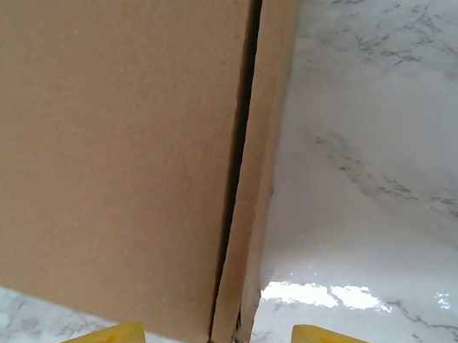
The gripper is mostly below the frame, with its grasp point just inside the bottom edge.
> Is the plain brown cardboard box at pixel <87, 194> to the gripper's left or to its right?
Left.
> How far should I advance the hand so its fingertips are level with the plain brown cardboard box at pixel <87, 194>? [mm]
47 millimetres.
